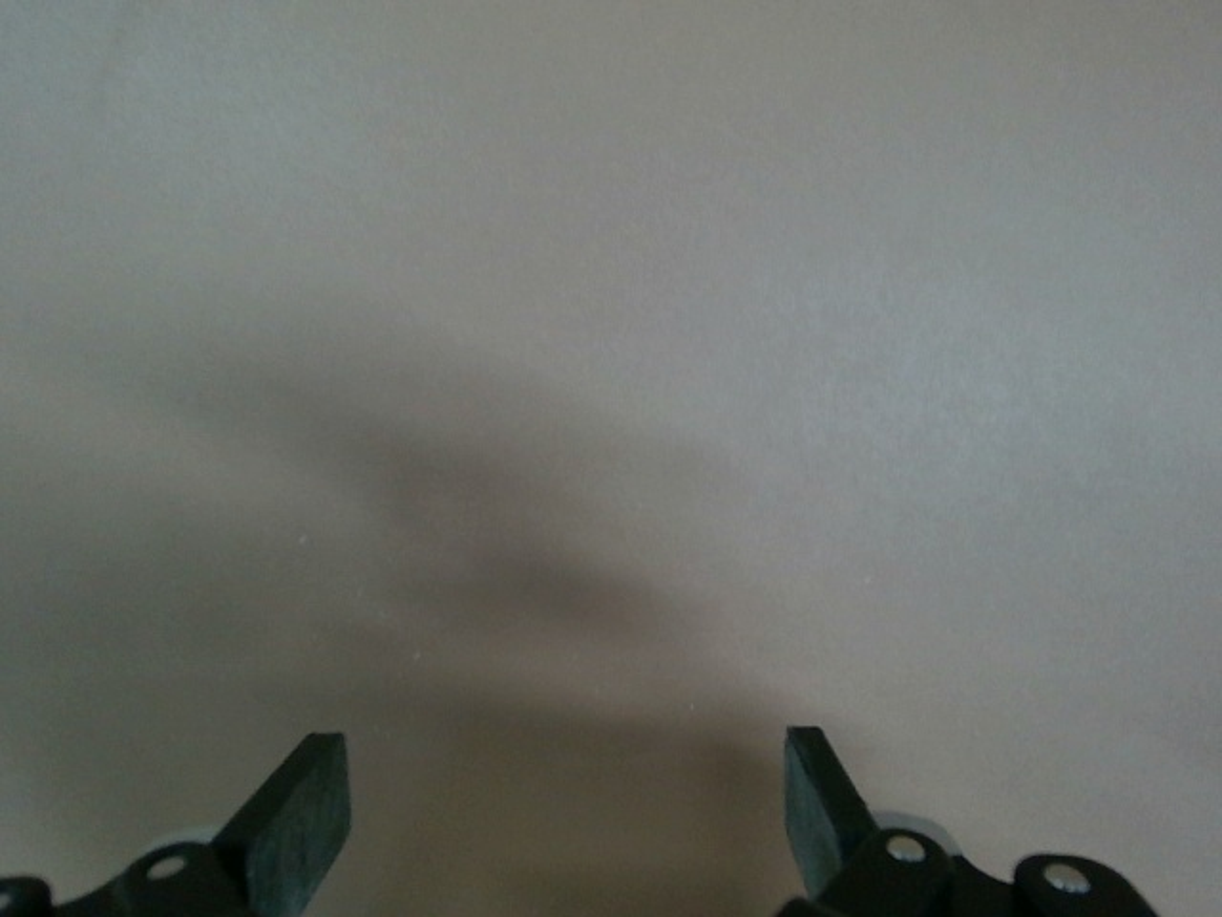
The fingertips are 12.0 centimetres off the table.
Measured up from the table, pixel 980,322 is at 0.0 centimetres.
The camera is 27.5 centimetres above the table.
